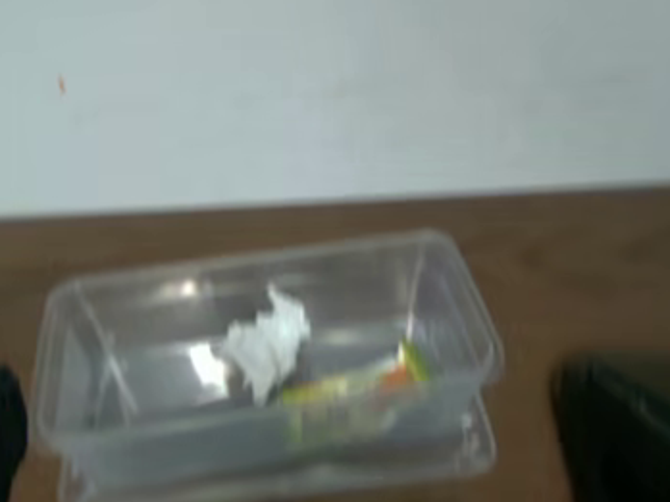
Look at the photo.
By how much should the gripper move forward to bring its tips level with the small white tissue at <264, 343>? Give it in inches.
12.9
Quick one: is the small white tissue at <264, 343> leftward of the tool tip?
yes
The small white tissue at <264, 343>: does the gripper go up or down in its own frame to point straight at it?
down
